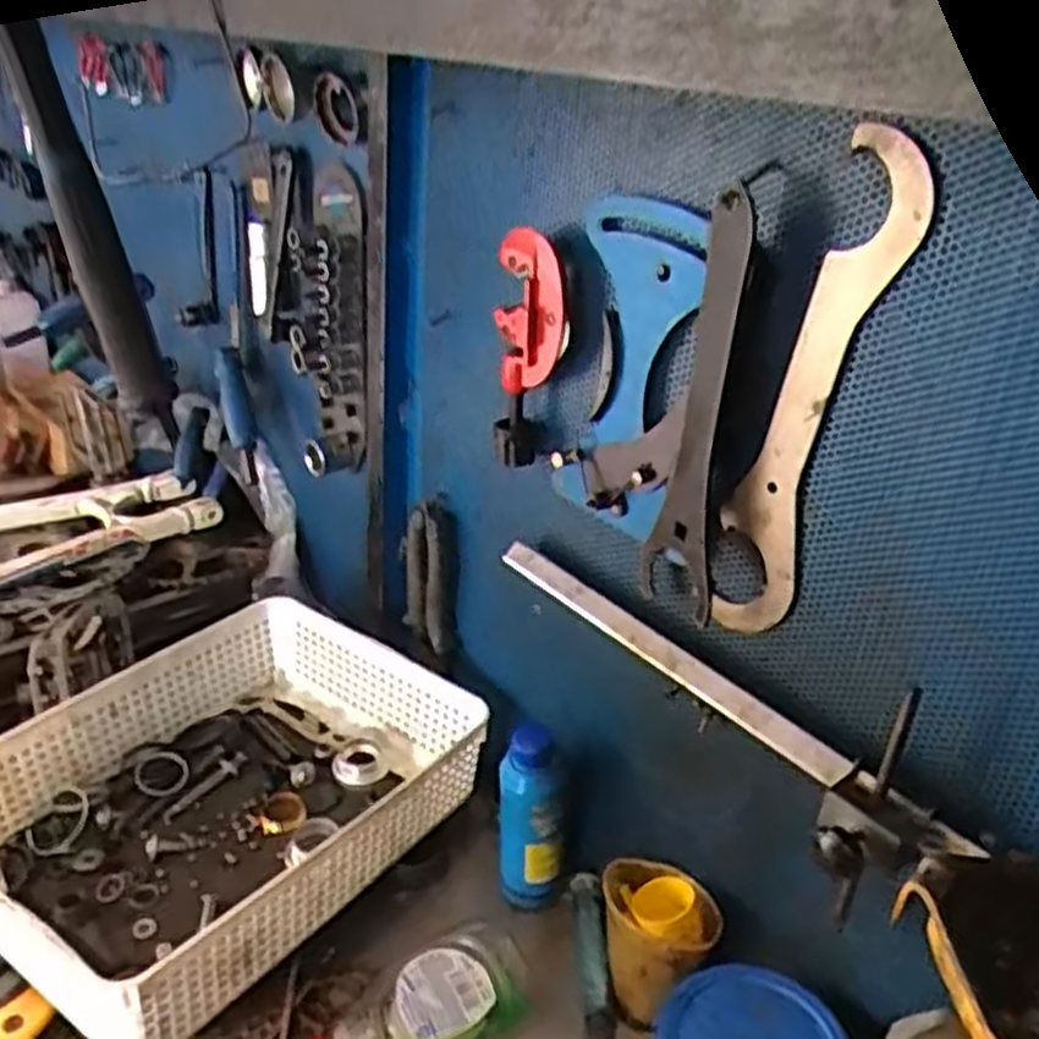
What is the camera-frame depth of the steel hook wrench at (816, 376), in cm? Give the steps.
Opposite edges: (906, 133), (730, 630)
Actual span across the line of sight ≈ 26.8 cm
Apparent span = √((906 − 730)² + (630 − 133)²) = 527 px
Focal length ≈ 980 px
Distance from the camera = focal length × actual span / apparent span = 980 × 26.8 / 527 = 49.8 cm
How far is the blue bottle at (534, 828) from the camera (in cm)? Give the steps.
Opposite edges: (530, 722), (530, 909)
Actual span across the line of sight ≈ 13.6 cm
Apparent span = 909 − 722 = 187 px
Distance from the camera = focal length × actual span / apparent span = 980 × 13.6 / 187 = 71.3 cm
